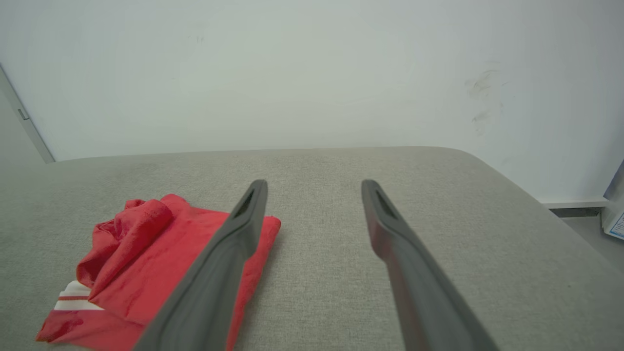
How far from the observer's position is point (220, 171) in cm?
44.8

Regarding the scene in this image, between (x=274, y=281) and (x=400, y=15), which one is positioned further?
(x=400, y=15)

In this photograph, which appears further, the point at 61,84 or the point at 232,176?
the point at 61,84

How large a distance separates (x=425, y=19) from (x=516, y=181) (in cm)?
57.0

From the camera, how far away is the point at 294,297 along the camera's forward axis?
0.756 feet

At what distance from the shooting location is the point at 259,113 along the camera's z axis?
0.692 m

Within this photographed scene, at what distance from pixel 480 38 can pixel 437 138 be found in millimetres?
266

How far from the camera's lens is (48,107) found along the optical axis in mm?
735

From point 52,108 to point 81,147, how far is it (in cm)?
14.4

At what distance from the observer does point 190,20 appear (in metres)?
0.596

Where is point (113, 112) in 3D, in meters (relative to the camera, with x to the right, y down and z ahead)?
(-0.609, -0.189, 0.726)

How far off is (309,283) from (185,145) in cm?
67.8

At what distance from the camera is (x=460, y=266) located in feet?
0.819

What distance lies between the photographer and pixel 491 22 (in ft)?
1.815

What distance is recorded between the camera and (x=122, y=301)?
0.196 metres

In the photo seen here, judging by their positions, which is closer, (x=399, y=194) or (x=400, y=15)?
(x=399, y=194)

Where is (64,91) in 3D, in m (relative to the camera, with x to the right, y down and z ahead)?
(-0.759, -0.255, 0.705)

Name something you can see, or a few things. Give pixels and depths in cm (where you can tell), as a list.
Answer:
- wall [480,97]: 63.4 cm
- blue-and-white paper [614,214]
